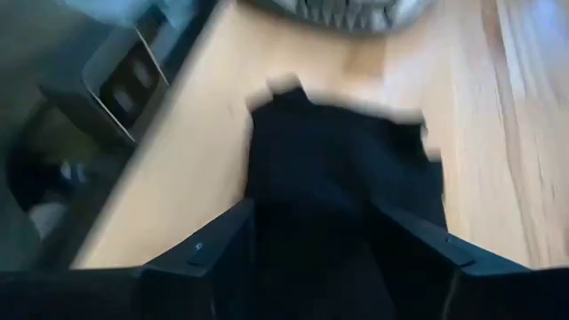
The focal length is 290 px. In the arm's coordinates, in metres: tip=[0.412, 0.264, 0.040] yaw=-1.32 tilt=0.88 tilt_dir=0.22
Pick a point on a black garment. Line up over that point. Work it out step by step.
Black garment: at (336, 158)
Spot straight below the gripper: (314, 219)
Error right in the image ≈ 0.010 m
Error up in the image ≈ 0.027 m
Image right, in the arm's axes = (cos(yaw), sin(yaw)) = (cos(-1.32), sin(-1.32)) = (0.248, -0.969)
Image up, in the arm's axes = (-sin(yaw), cos(yaw)) = (0.969, 0.248)
Move = error right * image right + error up * image up = 0.010 * (0.248, -0.969) + 0.027 * (0.969, 0.248) = (0.029, -0.003) m
Goal = tip + move = (0.412, 0.264) + (0.029, -0.003) = (0.441, 0.261) m
Distance to move = sqrt(0.029^2 + (-0.003)^2) = 0.029 m
Already lined up (within 0.02 m)? 0.029 >= 0.02, so no
